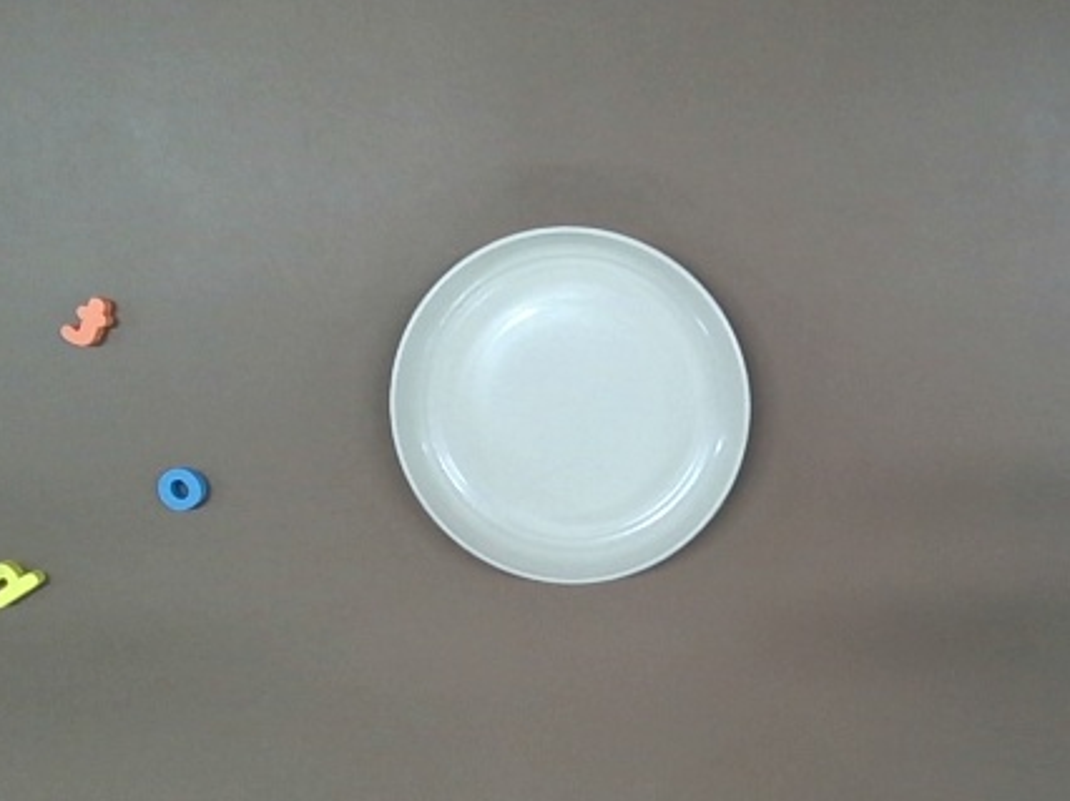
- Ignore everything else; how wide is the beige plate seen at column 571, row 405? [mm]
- 200mm
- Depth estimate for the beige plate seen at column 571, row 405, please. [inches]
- 21.8in
